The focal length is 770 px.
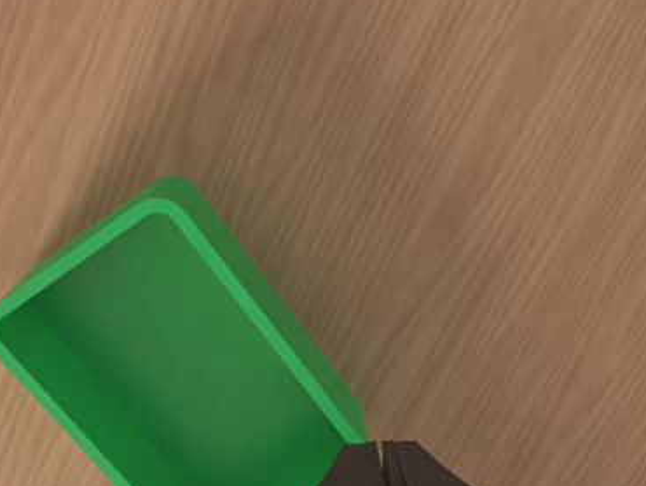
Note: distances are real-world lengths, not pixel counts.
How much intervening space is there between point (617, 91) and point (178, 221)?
0.16 metres

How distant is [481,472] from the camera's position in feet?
1.03

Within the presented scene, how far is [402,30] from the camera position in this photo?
0.864 feet

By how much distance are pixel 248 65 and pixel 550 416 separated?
181mm

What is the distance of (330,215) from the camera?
279 millimetres

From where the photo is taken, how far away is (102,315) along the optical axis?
281 millimetres

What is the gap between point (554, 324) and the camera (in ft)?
0.97

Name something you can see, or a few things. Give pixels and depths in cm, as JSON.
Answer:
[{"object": "tray", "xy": [178, 374], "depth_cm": 29.0}]

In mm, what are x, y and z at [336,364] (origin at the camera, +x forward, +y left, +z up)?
(296, -5, -47)

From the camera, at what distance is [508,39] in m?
0.27

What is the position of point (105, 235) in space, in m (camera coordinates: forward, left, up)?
(0.239, 0.068, 0.002)

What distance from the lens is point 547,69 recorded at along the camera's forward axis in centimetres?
27.0

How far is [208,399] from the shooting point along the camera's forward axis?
0.962 feet
